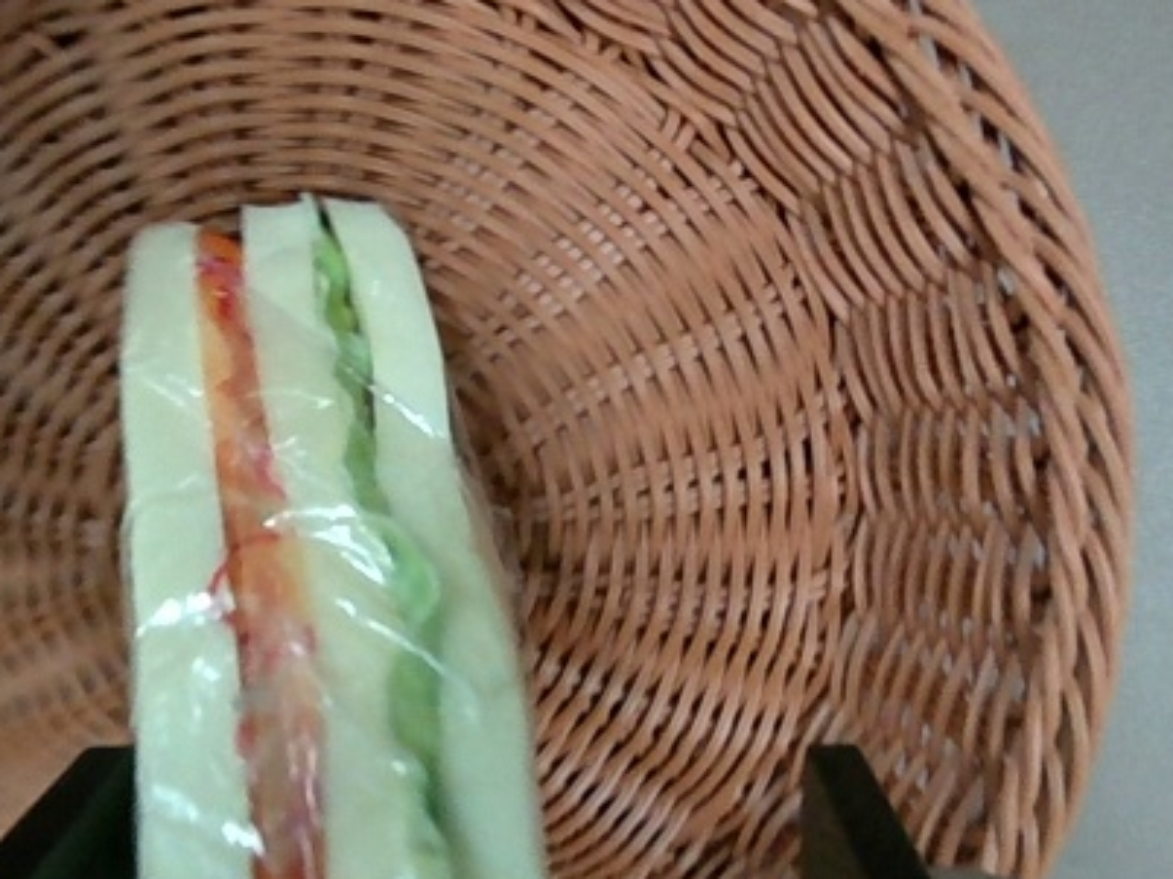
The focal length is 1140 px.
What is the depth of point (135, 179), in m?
0.216
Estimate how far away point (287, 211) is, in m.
0.199
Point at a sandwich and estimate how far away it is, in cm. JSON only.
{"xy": [339, 842], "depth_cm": 13.6}
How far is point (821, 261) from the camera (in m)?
0.217
